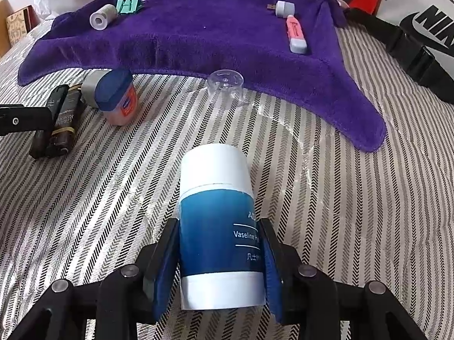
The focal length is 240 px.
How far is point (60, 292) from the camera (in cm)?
5.6
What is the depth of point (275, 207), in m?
0.13
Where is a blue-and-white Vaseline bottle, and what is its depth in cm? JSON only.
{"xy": [221, 260], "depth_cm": 8.2}
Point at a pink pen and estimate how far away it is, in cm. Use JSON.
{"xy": [298, 45], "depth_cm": 19.8}
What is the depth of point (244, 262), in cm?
8.2
